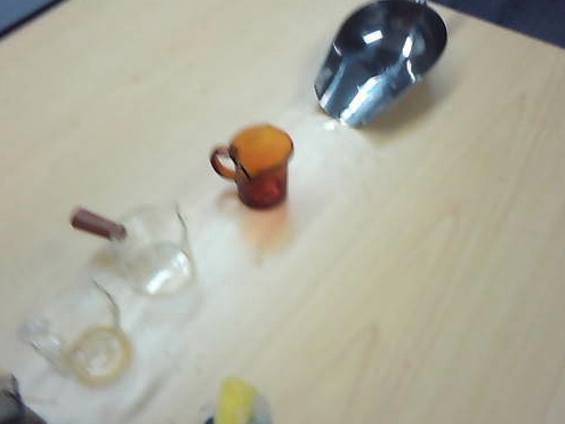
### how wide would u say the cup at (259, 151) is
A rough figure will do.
Probably around 7 cm.

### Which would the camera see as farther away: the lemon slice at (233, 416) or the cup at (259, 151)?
The cup is deeper.

